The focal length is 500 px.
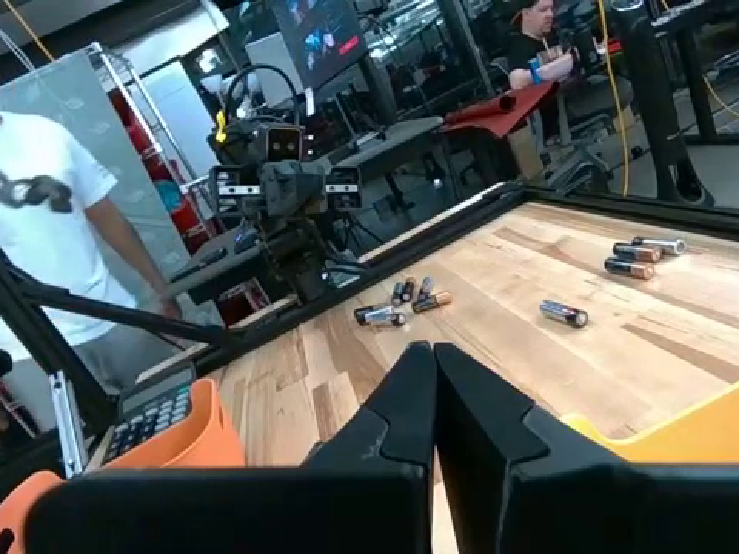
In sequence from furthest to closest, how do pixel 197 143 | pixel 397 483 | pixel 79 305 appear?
pixel 197 143 → pixel 79 305 → pixel 397 483

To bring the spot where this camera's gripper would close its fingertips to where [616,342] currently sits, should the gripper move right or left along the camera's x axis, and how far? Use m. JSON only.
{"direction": "right", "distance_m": 0.180}

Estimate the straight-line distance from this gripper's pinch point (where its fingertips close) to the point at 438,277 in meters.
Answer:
0.576

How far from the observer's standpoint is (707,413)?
23.1 centimetres

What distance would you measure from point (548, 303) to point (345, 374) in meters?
0.230

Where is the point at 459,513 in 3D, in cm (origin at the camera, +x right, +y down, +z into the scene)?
(1.5, 3.9, 8.1)

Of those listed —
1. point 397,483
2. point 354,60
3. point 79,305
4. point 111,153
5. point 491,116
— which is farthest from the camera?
point 491,116

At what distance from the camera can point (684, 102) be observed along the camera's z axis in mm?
3256

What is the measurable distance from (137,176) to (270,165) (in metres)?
1.867

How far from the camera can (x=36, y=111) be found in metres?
2.065

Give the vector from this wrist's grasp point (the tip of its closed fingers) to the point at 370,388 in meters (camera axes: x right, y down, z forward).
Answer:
(-0.014, 0.093, 0.391)

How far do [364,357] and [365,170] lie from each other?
0.670m

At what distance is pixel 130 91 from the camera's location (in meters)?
2.246

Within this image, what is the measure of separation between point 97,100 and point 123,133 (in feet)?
0.508

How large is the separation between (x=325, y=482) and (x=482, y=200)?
0.836 meters

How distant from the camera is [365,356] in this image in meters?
0.570

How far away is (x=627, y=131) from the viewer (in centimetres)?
318.9

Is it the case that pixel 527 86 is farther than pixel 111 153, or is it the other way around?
pixel 527 86

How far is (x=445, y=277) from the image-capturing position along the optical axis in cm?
66.7

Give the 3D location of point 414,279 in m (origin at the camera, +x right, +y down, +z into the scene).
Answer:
(0.065, 0.003, 0.709)

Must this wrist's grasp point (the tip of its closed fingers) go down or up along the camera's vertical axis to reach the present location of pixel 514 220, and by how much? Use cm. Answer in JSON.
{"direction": "up", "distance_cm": 10.2}

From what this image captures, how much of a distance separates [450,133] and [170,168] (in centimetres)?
141.1

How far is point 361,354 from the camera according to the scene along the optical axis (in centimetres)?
58.1

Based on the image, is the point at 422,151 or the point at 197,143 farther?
the point at 197,143

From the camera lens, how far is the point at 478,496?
0.072m

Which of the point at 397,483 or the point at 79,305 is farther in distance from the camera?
the point at 79,305

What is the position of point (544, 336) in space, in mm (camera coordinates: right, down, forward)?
(156, 53, 439)
